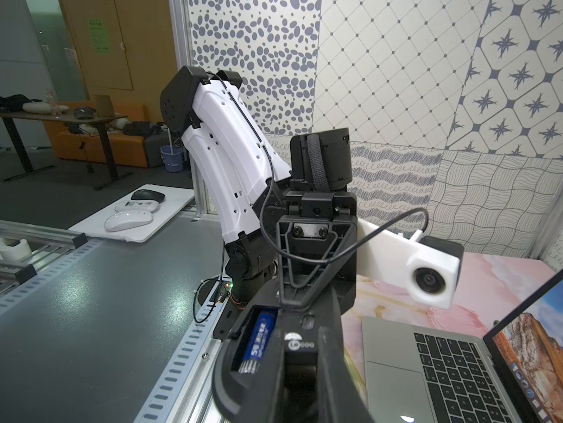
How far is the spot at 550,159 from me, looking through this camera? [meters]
approximately 0.552 meters
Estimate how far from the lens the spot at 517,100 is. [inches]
approximately 20.3 inches
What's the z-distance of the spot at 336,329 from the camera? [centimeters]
approximately 11.7 centimeters
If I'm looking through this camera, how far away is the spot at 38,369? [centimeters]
approximately 38.9 centimeters
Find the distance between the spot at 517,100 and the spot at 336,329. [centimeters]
approximately 73.2 centimeters
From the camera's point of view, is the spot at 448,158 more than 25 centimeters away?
yes
